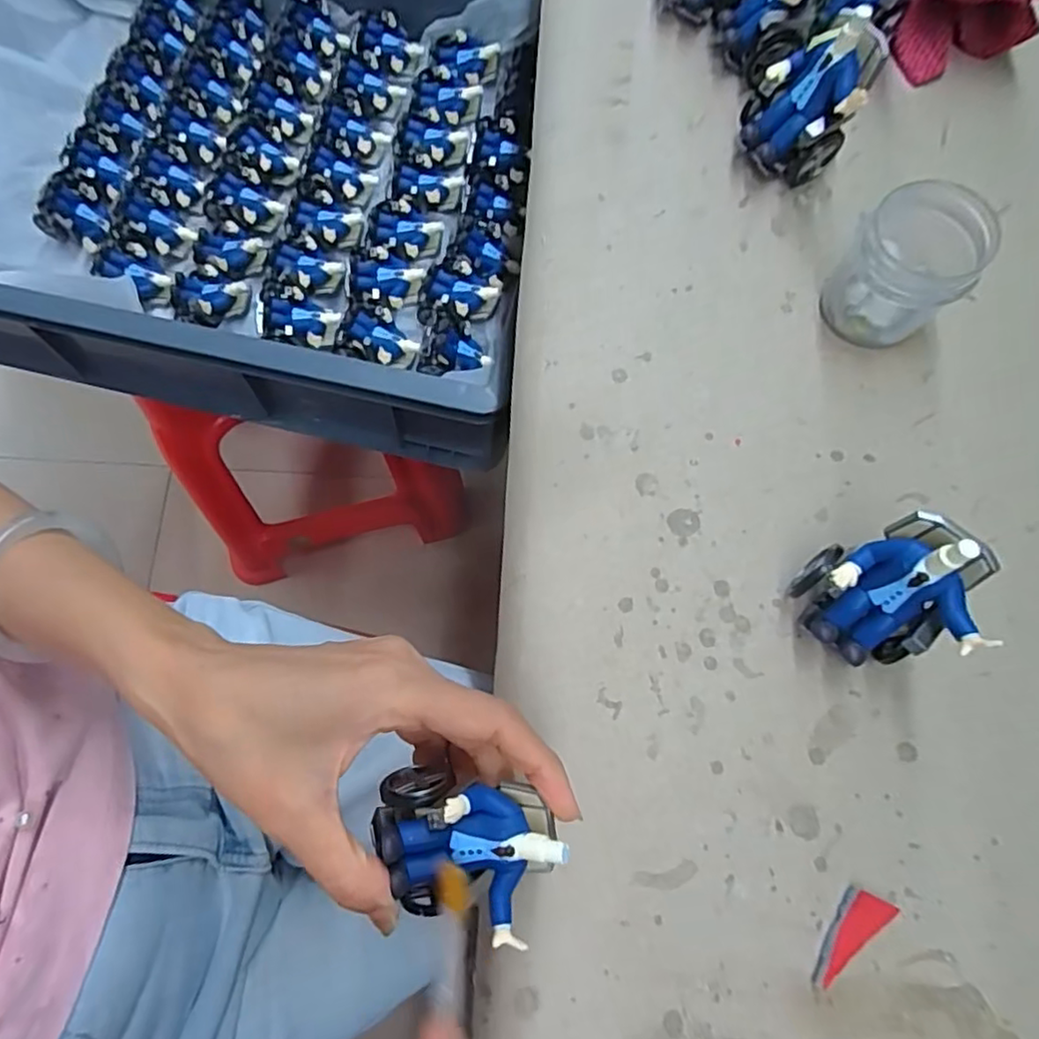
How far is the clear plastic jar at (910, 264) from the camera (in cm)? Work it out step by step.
Opposite edges: (836, 335), (978, 194)
True span ~ 9.1 cm
Apparent span = sqrt((978 - 836)**2 + (335 - 194)**2) = 200 px
Focal length ~ 650 px
Depth = focal length * true span / apparent span = 650 * 9.1 / 200 = 29.6 cm
